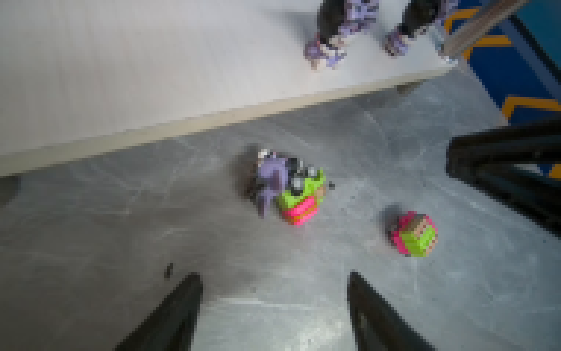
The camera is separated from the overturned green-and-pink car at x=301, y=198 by 6.9 inches.
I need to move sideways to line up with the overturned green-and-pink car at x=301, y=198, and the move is 1.1 inches right.
